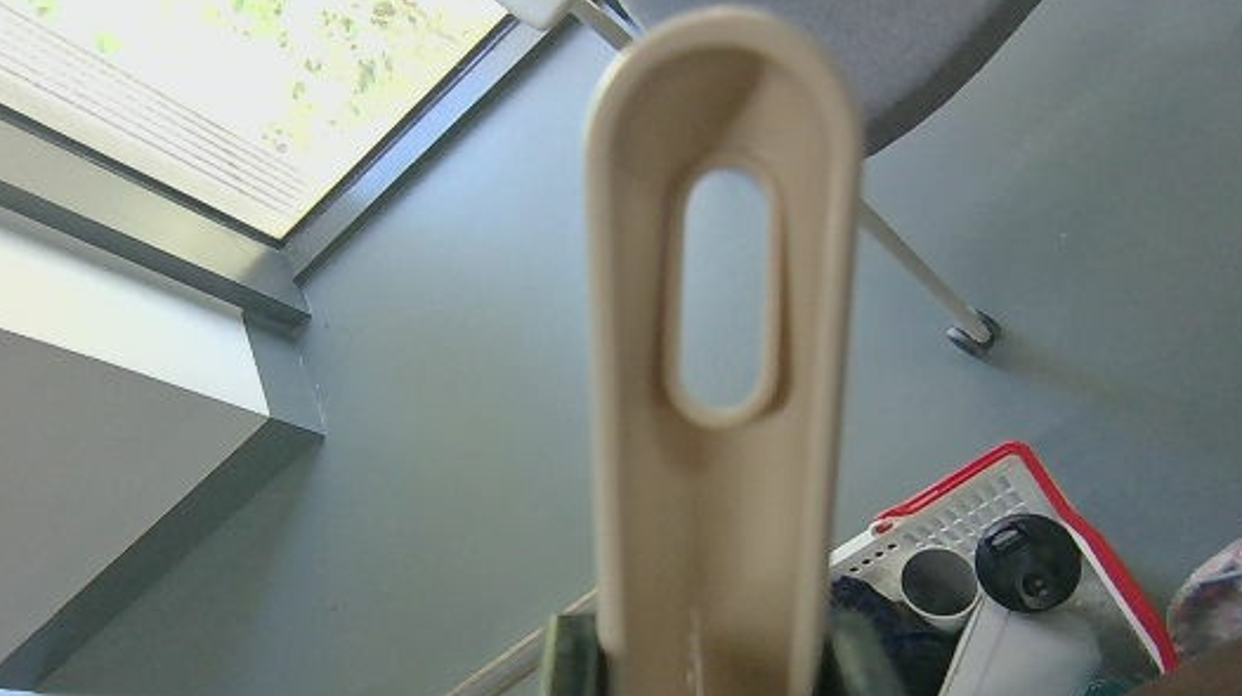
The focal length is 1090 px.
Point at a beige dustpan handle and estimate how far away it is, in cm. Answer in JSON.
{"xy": [716, 498], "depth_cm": 14.4}
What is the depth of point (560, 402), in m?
1.761
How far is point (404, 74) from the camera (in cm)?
216.9
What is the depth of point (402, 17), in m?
2.057
